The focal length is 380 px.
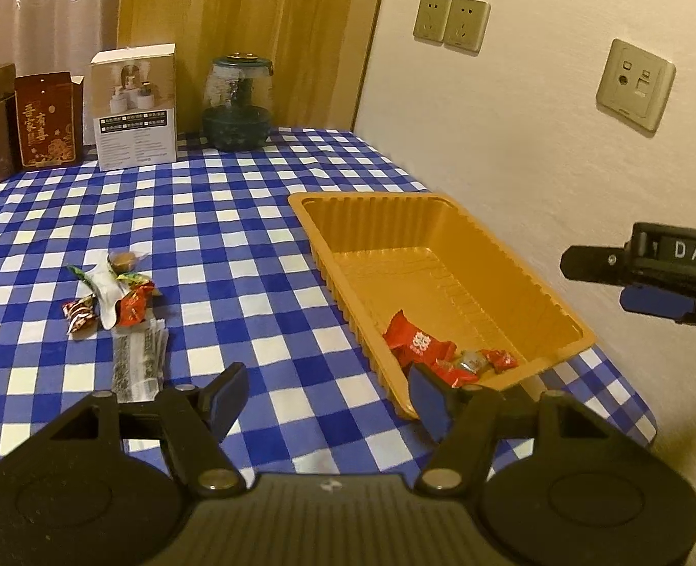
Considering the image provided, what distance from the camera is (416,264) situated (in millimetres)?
443

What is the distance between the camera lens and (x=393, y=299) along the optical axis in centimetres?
38.6

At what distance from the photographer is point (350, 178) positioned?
0.602m

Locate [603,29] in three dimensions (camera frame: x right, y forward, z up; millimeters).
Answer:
(299, 290, 287)

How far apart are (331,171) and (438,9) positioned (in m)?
0.343

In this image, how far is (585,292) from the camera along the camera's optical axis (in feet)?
1.299

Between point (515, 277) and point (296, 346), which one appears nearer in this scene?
point (296, 346)

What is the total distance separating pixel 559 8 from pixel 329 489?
0.537 m

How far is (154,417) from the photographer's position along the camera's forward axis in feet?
0.265

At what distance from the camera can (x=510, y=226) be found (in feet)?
1.609

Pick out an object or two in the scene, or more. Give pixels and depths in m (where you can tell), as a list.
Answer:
- white box [136, 110]: 0.462 m
- red box [47, 120]: 0.418 m
- glass jar [237, 102]
- blue checked cloth [238, 220]: 0.449 m
- long clear packet [136, 358]
- orange plastic tray [535, 281]: 0.348 m

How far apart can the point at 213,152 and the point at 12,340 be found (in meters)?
0.457

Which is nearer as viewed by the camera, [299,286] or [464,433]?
[464,433]

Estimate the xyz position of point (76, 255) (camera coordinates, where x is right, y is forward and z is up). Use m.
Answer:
(-0.296, 0.341, 0.029)

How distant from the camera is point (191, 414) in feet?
0.268

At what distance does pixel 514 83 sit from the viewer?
0.430 m

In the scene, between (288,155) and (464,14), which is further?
(288,155)

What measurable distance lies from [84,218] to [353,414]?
0.401m
